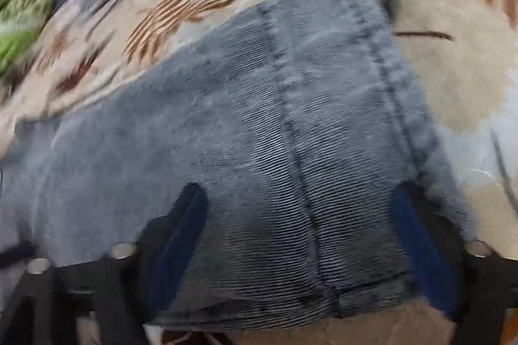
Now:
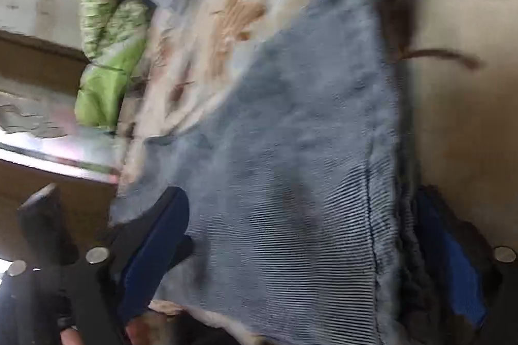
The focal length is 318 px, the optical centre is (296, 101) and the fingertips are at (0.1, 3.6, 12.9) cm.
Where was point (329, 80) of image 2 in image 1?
[326, 34]
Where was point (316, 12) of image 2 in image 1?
out of view
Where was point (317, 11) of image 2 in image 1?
out of view
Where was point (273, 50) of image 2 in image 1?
[266, 10]
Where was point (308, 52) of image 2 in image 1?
[303, 15]
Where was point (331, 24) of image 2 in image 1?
out of view
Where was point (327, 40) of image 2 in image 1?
[326, 9]
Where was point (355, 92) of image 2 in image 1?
[358, 39]
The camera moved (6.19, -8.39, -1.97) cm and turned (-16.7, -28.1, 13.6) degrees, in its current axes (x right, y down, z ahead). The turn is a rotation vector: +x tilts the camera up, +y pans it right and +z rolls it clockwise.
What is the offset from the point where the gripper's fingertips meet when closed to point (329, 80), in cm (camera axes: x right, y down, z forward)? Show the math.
In image 1: (326, 34)
Lens distortion: small
With the camera's turn undone = (326, 34) rotated by (16.7, 28.1, -13.6) degrees = (485, -128)
Parallax in y = -128 - 80 = -208 px
Pixels from centre = -128 - 101 = -229 px
Depth = (focal length * move down - pixels from centre * move ahead) / parallax = (318 * (-8.39) - (-229) * (-1.97)) / (-208) = (-2668.02 - 451.13) / (-208) = -3119.15 / (-208) = 15.0 cm
Right of the camera = (x - centre x) * depth / focal length = (329 - 296) * 15.0 / 318 = 1.6 cm
Down from the camera = (y - centre y) * depth / focal length = (80 - 101) * 15.0 / 318 = -1.0 cm
From the fingertips = (right, down, depth) - fingertips = (1.6, -1.0, 15.0) - (0.1, 3.6, 12.9) = (1.5, -4.6, 2.1) cm
Would closing now pinch that exact spot? no
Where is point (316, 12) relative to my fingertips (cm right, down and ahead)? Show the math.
In image 1: out of view, so can't triangulate
Depth by eye ~ 15.5 cm
Right of the camera ~ 1.0 cm
Down from the camera ~ -4.5 cm
From the fingertips = (right, down, depth) - fingertips = (1.0, -4.5, 15.5) - (0.1, 3.6, 12.9) = (0.9, -8.1, 2.6) cm
Would closing now pinch that exact spot? no
